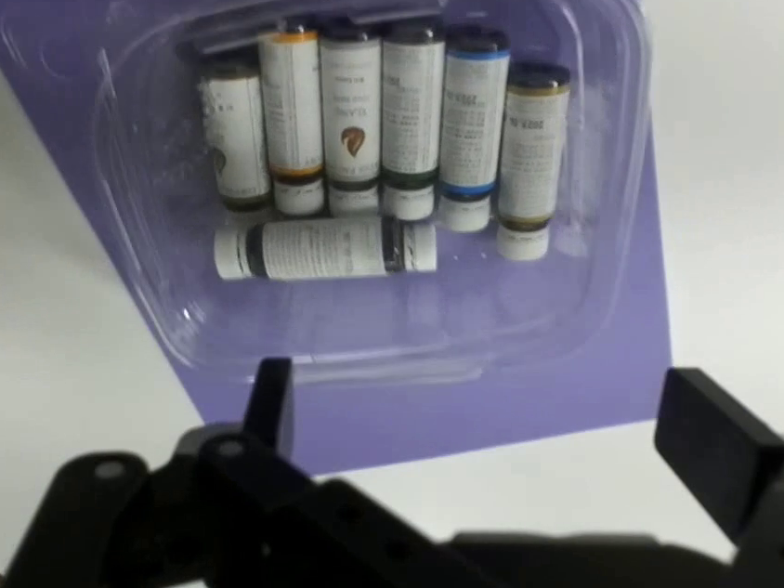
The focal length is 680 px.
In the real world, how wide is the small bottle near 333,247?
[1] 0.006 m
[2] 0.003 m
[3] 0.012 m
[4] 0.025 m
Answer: 4
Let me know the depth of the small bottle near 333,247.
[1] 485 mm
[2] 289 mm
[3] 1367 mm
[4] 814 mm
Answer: 2
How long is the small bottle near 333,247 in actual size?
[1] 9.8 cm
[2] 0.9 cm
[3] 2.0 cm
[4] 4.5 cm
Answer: 1
